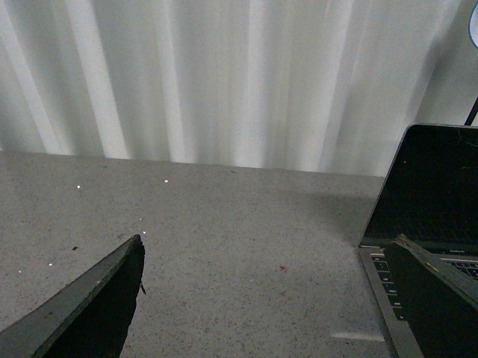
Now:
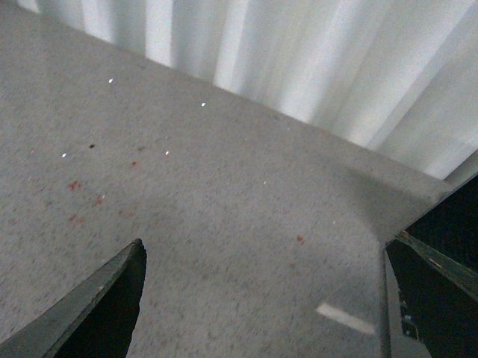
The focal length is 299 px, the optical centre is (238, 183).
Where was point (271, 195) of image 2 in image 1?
[247, 239]
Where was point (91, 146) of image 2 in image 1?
[74, 248]
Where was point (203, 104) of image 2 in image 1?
[166, 181]
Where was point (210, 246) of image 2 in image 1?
[204, 301]
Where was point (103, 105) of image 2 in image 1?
[77, 209]
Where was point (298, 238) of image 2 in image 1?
[281, 267]
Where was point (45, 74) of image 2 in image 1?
[17, 200]
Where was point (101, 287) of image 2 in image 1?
on the gripper
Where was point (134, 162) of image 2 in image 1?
hidden
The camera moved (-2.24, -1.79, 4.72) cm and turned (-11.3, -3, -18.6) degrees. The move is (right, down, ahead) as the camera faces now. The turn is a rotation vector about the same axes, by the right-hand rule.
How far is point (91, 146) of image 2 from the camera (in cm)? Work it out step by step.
Same point in image 1: (74, 248)
Lens distortion: small
With the camera's turn undone = (74, 248) rotated by (11.3, 3, 18.6) degrees = (92, 137)
Parallax in y = 137 - 146 = -9 px, too small to triangulate
Depth by eye: about 39.9 cm
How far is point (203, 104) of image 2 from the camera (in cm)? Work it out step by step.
Same point in image 1: (166, 181)
Lens distortion: small
With the camera's turn undone = (166, 181) rotated by (11.3, 3, 18.6) degrees = (194, 102)
Parallax in x = 194 - 203 = -9 px, too small to triangulate
Depth by eye: about 54.4 cm
